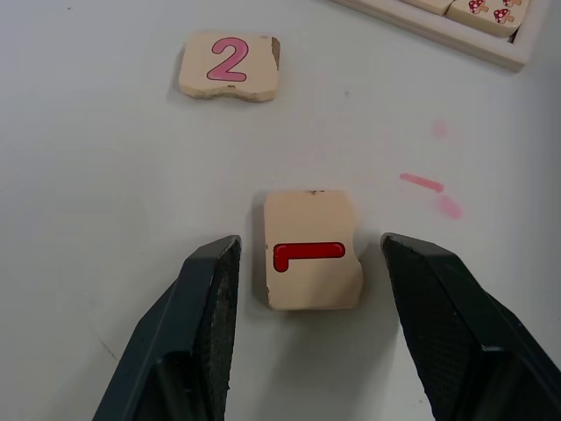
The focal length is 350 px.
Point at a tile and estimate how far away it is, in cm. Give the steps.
Pixel: (234, 65)
Opposite edges: (182, 63), (277, 69)
Size in the image = sqrt((277 - 182)^2 + (69 - 63)^2) = 95 px
Actual size ≈ 3.4 cm
Distance = focal length * actual size / size in the image = 350 * 3.4 / 95 = 12.5 cm
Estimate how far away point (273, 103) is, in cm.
12.1
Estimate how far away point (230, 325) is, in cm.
7.9
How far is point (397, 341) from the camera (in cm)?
9.5
